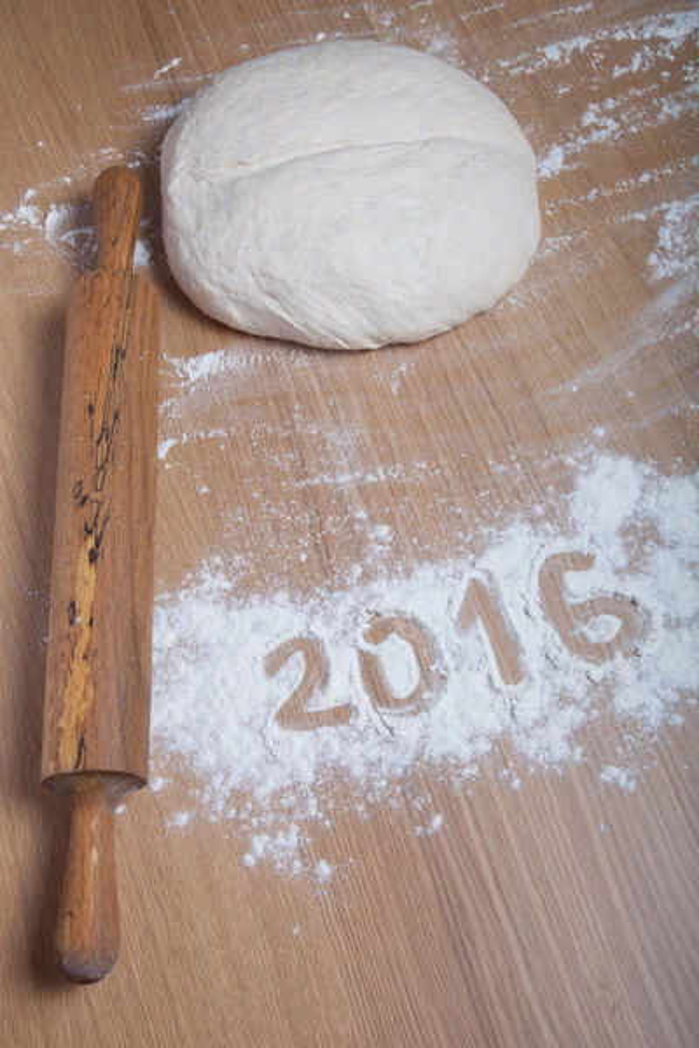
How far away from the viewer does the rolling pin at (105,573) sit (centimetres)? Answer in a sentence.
Seen from the camera, the rolling pin at (105,573) lies at a depth of 77.1 cm.

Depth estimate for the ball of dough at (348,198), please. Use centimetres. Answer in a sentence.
The picture puts the ball of dough at (348,198) at a depth of 84.1 cm.

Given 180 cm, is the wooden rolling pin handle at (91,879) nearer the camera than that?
Yes

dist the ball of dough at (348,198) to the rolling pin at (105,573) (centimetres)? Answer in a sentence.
The straight-line distance between the ball of dough at (348,198) and the rolling pin at (105,573) is 24.8 cm.

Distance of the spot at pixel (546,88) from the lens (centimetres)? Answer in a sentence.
From the viewpoint of this photo, the spot at pixel (546,88) is 95.5 cm away.

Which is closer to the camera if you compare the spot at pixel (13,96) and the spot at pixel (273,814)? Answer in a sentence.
Checking the spot at pixel (13,96) against the spot at pixel (273,814), the one with less depth is the spot at pixel (273,814).

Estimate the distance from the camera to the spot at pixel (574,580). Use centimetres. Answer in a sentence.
From the lens, the spot at pixel (574,580) is about 83.3 cm away.

